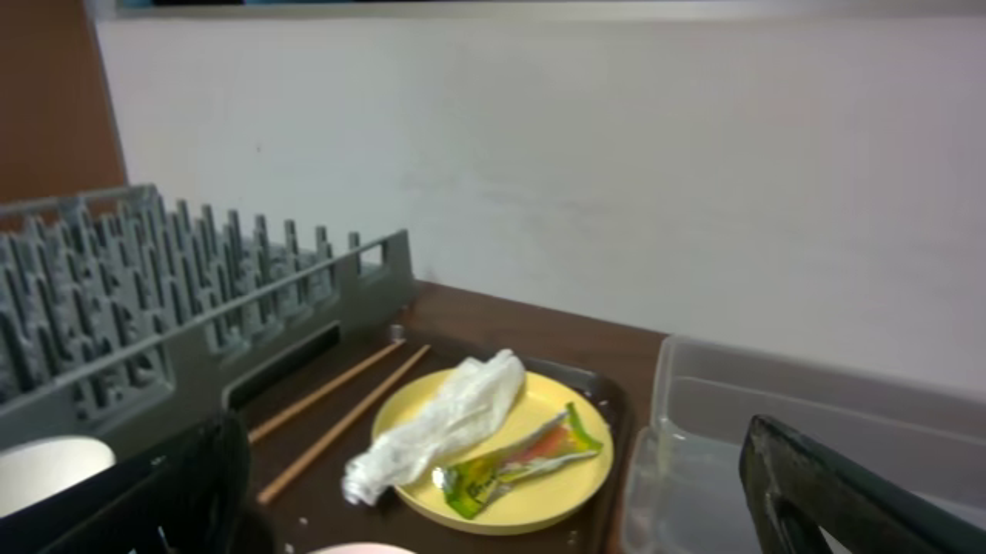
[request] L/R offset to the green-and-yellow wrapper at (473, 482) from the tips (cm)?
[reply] 1.1cm left
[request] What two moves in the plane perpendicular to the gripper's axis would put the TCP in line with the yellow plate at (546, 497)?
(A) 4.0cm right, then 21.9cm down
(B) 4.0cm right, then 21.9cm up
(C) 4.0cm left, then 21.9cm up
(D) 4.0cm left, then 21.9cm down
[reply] A
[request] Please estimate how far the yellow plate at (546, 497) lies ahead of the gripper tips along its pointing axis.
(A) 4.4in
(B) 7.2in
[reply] B
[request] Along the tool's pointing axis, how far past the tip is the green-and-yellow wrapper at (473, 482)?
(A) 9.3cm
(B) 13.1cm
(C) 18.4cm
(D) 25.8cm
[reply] C
